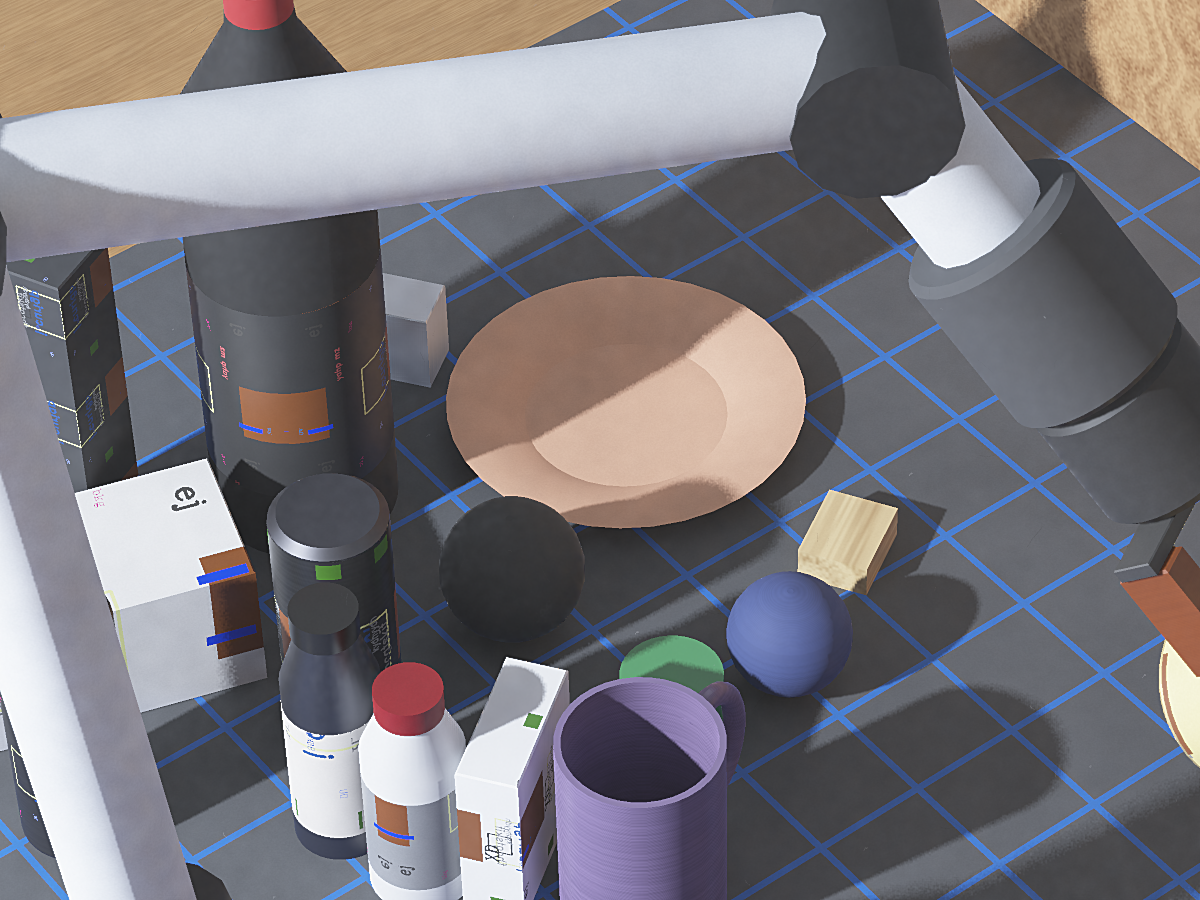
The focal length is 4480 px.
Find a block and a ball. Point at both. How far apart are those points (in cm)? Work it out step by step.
Block: at (848, 541), depth ~ 206.7 cm
Ball: at (512, 569), depth ~ 200.4 cm
Difference across the image ~ 15.4 cm
Depth difference = 206.7 - 200.4 = 6.3 cm
Total distance = sqrt(difference across the image**2 + depth difference**2) = sqrt(15.4**2 + 6.3**2) = 16.6 cm
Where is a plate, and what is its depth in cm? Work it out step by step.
Pixel: (626, 401)
Opposite edges: (446, 402), (805, 402)
Span in the image = 805 - 446 = 359 px
Real span ~ 17.2 cm
Distance from the camera = focal length * real span / span in the image = 4480 * 17.2 / 359 = 214.6 cm
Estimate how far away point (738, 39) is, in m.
1.464
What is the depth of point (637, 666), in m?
1.992
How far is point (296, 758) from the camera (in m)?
1.924
